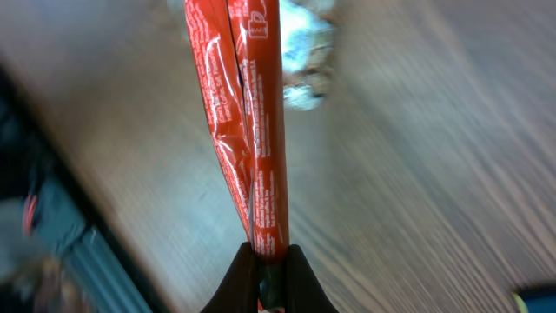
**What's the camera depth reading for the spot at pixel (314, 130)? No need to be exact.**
approximately 24 cm

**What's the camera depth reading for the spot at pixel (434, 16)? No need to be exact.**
approximately 20 cm

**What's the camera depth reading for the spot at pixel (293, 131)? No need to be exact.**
approximately 24 cm

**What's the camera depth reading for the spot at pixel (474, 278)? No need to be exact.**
approximately 21 cm

